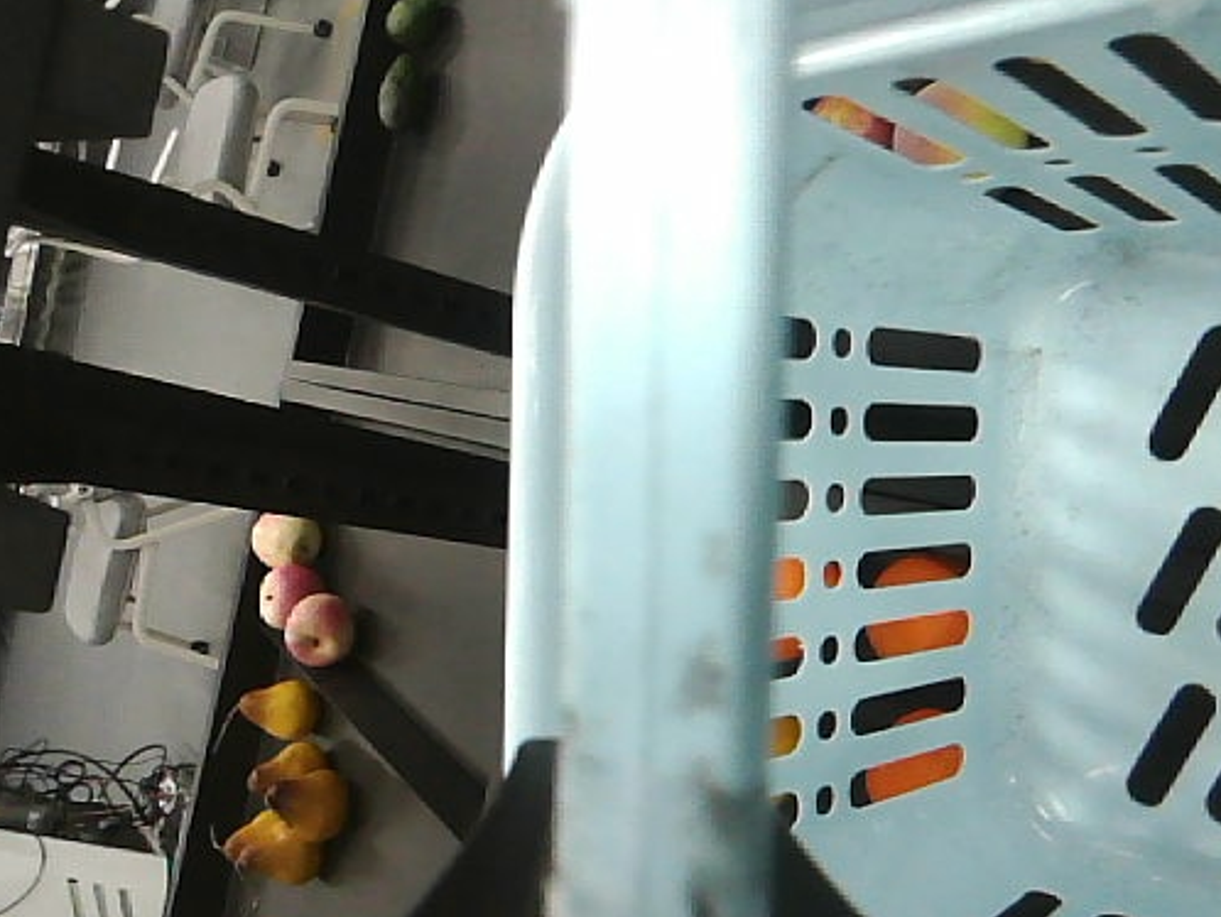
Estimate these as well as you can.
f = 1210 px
estimated width of the apple at 317,633 = 8 cm
closest to lens, the basket at 1106,749 or the apple at 317,633 = the basket
